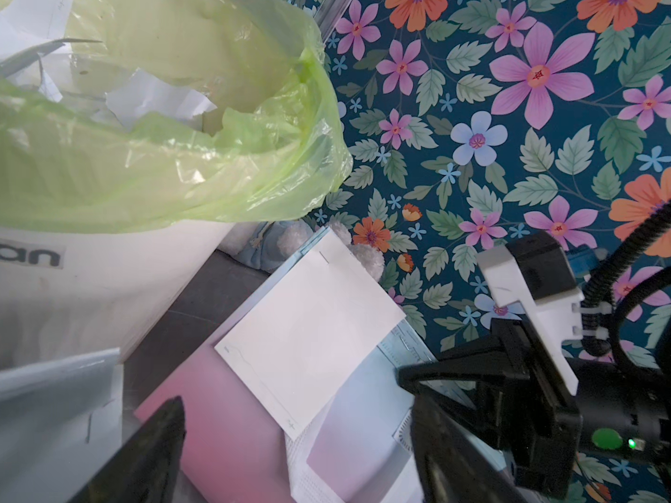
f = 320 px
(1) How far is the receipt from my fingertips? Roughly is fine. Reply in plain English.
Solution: My estimate: 135 millimeters.
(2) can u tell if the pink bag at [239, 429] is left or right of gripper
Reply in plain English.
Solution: Looks like left.
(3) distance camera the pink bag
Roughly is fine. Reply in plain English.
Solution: Its depth is about 216 millimeters.
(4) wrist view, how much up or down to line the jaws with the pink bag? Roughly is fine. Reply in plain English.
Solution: I'd say 121 millimeters down.
